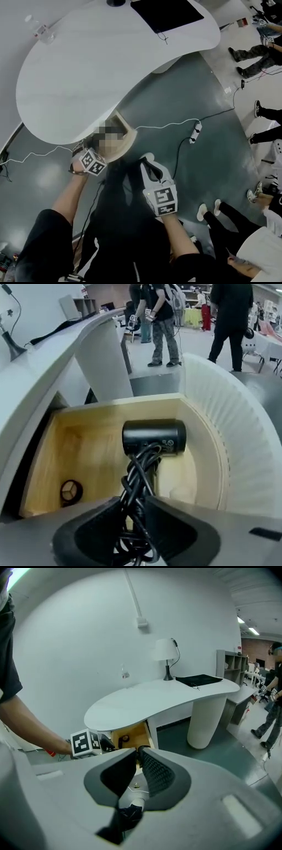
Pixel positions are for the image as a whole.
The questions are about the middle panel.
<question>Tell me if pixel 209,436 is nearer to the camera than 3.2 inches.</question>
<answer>nope</answer>
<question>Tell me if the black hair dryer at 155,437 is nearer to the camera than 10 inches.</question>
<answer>yep</answer>
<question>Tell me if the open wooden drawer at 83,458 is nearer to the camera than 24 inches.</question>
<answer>yep</answer>
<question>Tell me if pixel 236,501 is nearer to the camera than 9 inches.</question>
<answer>yep</answer>
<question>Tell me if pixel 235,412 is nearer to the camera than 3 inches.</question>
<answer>nope</answer>
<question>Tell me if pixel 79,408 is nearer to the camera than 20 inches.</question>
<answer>yep</answer>
